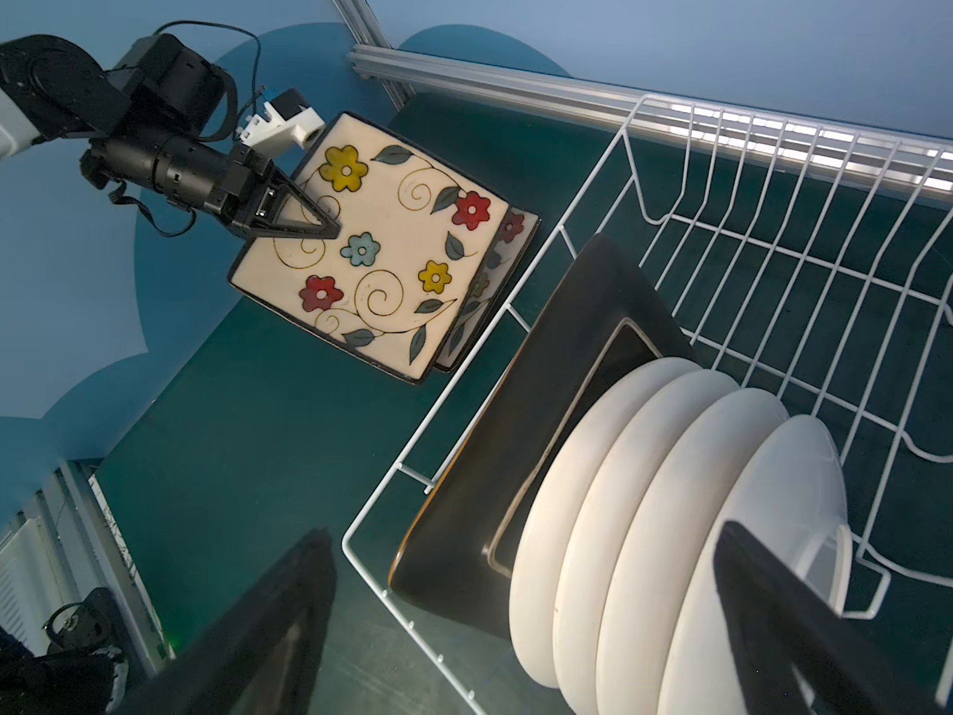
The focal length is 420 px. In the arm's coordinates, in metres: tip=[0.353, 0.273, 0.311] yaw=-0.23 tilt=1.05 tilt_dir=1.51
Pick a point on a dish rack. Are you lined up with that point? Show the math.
Dish rack: at (720, 252)
Spot straight below the gripper: (587, 566)
Gap right in the image ≈ 0.137 m
Gap up in the image ≈ 0.258 m
Image right, in the arm's axes = (cos(yaw), sin(yaw)) = (cos(-0.23), sin(-0.23)) = (0.974, -0.228)
Image up, in the arm's axes = (-sin(yaw), cos(yaw)) = (0.228, 0.974)
Move = gap right × image right + gap up × image up = 0.137 × (0.974, -0.228) + 0.258 × (0.228, 0.974) = (0.192, 0.220) m
Goal = tip + move = (0.353, 0.273) + (0.192, 0.220) = (0.545, 0.493) m
Length of the move = √(0.192² + 0.220²) = 0.292 m
Lined up (within 0.02 m)? 0.292 ≥ 0.02, so no
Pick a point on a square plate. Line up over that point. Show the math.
Square plate: at (374, 289)
Spot straight below the gripper: (587, 566)
Gap right in the image ≈ -0.203 m
Gap up in the image ≈ 0.235 m
Image right, in the arm's axes = (cos(yaw), sin(yaw)) = (cos(-0.23), sin(-0.23)) = (0.974, -0.228)
Image up, in the arm's axes = (-sin(yaw), cos(yaw)) = (0.228, 0.974)
Move = gap right × image right + gap up × image up = -0.203 × (0.974, -0.228) + 0.235 × (0.228, 0.974) = (-0.144, 0.275) m
Goal = tip + move = (0.353, 0.273) + (-0.144, 0.275) = (0.209, 0.548) m
Length of the move = √((-0.144)² + 0.275²) = 0.310 m
Lined up already (within 0.02 m)? 0.310 ≥ 0.02, so no
